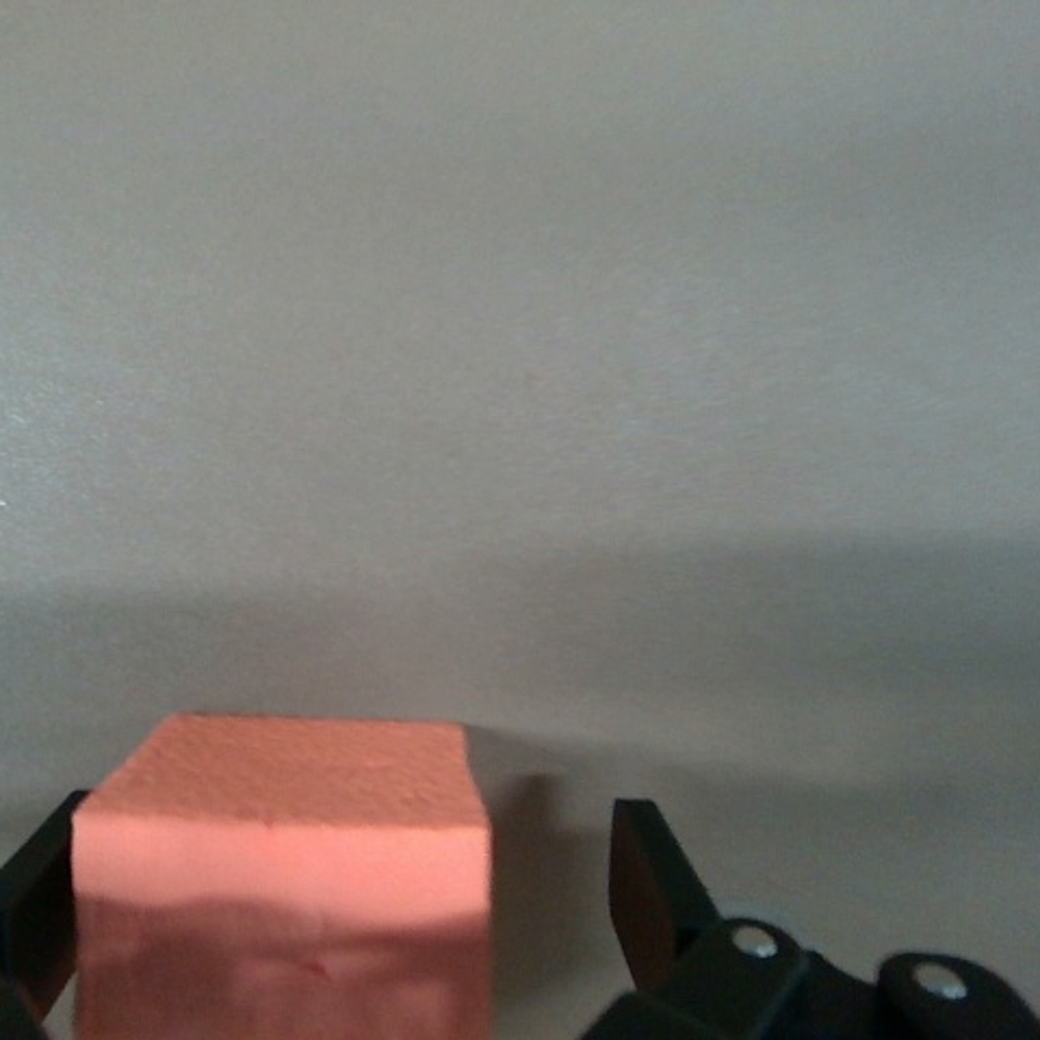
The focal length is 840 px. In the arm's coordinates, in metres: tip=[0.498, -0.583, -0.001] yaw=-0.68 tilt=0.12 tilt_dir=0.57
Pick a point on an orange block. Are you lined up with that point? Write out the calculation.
Orange block: pixel (284, 869)
Where the gripper would land: (365, 846)
Error right in the picture ≈ -0.009 m
Error up in the picture ≈ 0.014 m, ignoring height (the point only appears below the landing spot because of the viewpoint)
Picture right, in the arm's axes = (cos(yaw), sin(yaw)) = (cos(-0.68), sin(-0.68)) = (0.778, -0.629)
Picture up, in the arm's axes = (-sin(yaw), cos(yaw)) = (0.629, 0.778)
Move = error right × picture right + error up × picture up = -0.009 × (0.778, -0.629) + 0.014 × (0.629, 0.778) = (0.002, 0.017) m
Target = tip + move = (0.498, -0.583) + (0.002, 0.017) = (0.500, -0.566) m
Length of the move = √(0.002² + 0.017²) = 0.017 m
Lined up (within 0.02 m)? 0.017 < 0.02, so yes
